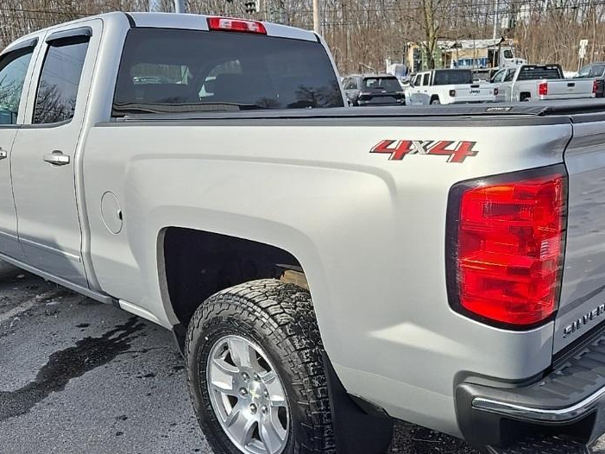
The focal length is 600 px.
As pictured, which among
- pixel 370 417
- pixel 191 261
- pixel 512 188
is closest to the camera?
pixel 512 188

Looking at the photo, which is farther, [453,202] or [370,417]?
[370,417]

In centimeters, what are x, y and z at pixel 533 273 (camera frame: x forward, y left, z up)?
(166, -65, -13)

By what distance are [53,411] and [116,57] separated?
1.94 metres

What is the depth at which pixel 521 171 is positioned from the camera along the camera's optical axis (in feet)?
5.25

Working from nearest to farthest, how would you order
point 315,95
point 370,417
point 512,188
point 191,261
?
point 512,188 → point 370,417 → point 191,261 → point 315,95

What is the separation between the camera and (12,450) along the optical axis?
2963 mm

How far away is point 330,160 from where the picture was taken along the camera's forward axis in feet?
6.49

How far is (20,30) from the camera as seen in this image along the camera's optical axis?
4595 centimetres

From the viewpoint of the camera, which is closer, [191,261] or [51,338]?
[191,261]

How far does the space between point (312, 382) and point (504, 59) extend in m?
38.1

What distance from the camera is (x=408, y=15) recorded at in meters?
43.0

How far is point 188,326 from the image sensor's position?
2.71 meters

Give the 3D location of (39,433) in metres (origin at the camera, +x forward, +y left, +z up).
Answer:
(3.10, 1.33, -1.05)

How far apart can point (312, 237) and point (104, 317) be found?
3.15 metres

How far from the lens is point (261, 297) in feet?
7.69

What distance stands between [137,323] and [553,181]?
3605mm

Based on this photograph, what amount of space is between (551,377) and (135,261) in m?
1.98

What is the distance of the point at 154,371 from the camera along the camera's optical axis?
3.73m

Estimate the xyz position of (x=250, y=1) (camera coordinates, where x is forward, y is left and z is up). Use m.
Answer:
(22.94, 1.93, 8.49)

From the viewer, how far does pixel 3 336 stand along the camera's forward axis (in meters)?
4.41

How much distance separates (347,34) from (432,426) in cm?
5761
